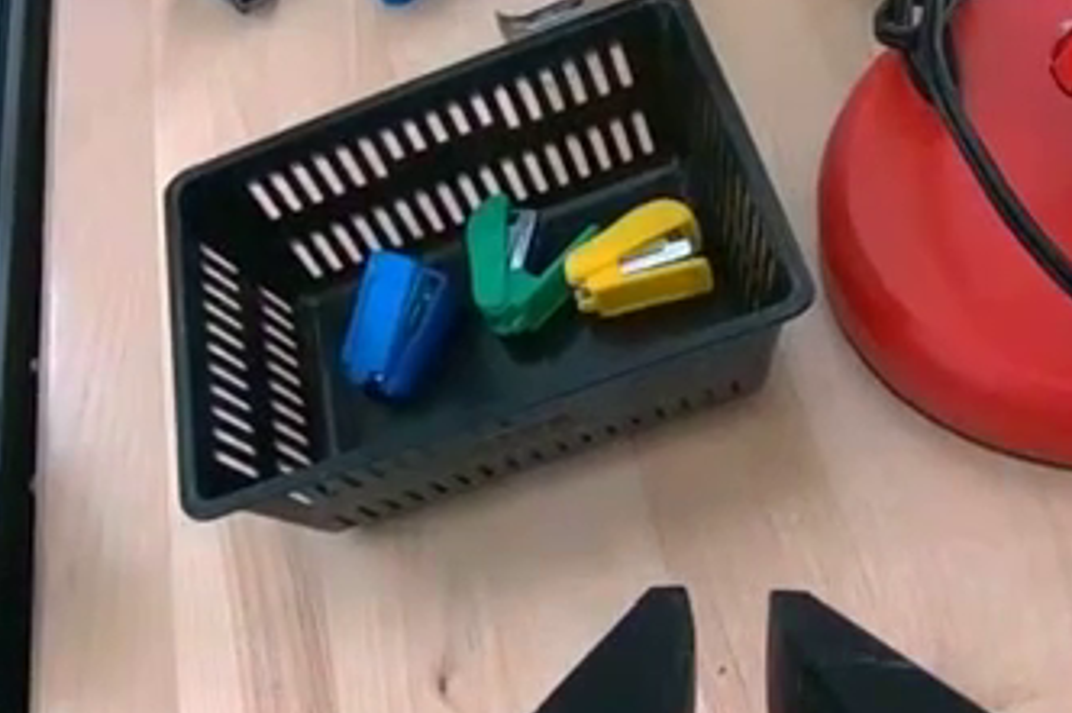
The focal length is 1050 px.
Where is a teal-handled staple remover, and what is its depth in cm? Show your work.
Location: (518, 295)
Edge pixels: (496, 329), (536, 213)
Span in pixels = sqrt((536 - 496)^2 + (329 - 213)^2) = 123 px
Physical span ≈ 3.7 cm
Distance = focal length * physical span / span in pixels = 1050 * 3.7 / 123 = 31.6 cm
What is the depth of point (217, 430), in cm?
25.6
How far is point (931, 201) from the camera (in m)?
0.27
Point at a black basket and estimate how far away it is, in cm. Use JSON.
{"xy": [582, 120], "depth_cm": 29.1}
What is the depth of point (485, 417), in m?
0.25
